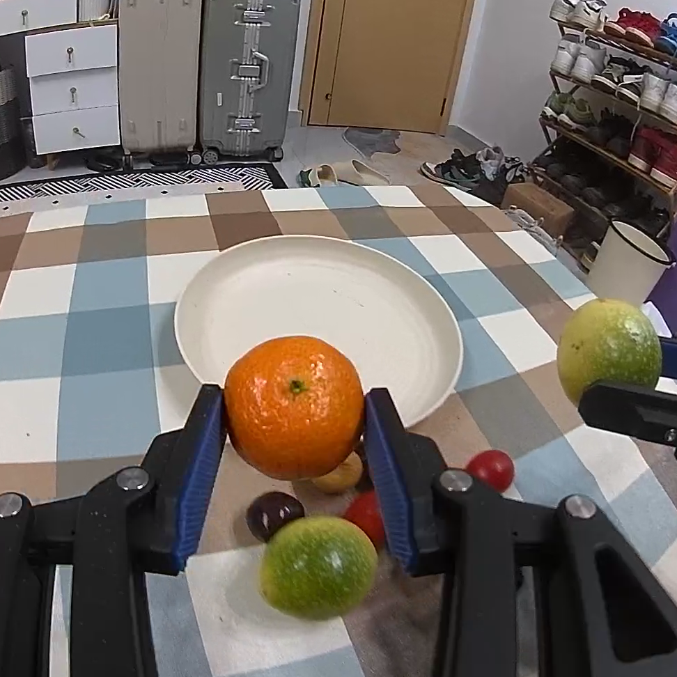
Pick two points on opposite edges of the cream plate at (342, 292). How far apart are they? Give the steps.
True size ≈ 23.3 cm
Opposite edges: (183, 292), (461, 352)
Size in pixels = √((461 − 183)² + (352 − 292)²) = 284 px
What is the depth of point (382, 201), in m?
0.578
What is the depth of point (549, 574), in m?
0.055
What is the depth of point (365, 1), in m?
2.245
